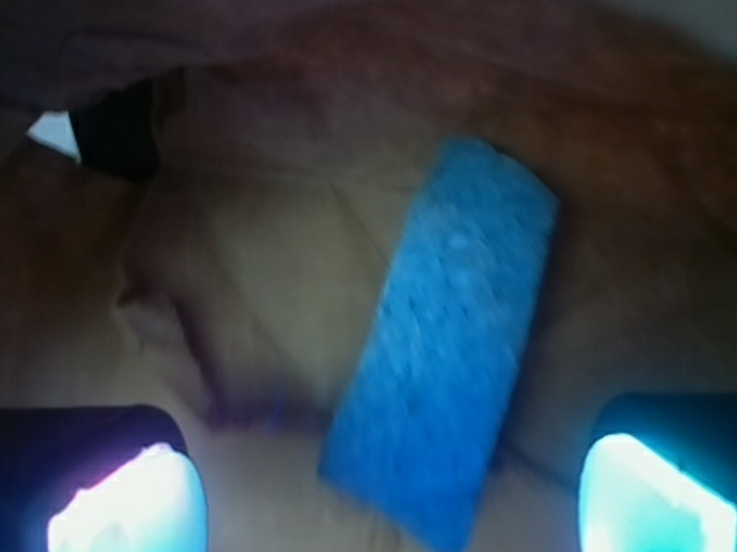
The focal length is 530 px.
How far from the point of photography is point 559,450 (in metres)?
0.11

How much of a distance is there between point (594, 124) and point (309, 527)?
0.10 m

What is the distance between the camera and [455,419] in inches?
3.42

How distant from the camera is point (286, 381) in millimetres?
110

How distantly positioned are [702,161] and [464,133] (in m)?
0.05

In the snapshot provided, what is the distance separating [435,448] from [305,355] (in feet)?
0.12

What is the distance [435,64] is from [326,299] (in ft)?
0.17

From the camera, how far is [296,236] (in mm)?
116

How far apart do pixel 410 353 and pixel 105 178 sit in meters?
0.08

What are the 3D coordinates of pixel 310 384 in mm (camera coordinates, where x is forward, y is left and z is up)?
(110, 12, -22)

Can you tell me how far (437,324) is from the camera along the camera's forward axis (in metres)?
0.09

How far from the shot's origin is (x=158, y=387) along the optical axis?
11.7cm

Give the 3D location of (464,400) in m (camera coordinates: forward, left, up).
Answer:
(0.087, -0.016, -0.021)

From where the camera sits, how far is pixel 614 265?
0.359ft

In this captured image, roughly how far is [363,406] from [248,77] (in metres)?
0.07

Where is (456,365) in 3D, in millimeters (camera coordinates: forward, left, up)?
(89, -15, -15)

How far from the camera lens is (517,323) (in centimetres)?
9.0

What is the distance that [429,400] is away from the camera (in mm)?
88
